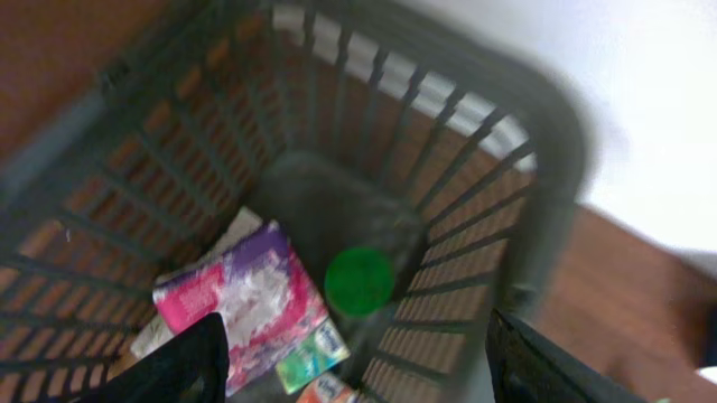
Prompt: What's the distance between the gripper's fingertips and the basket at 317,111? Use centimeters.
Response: 34 centimeters

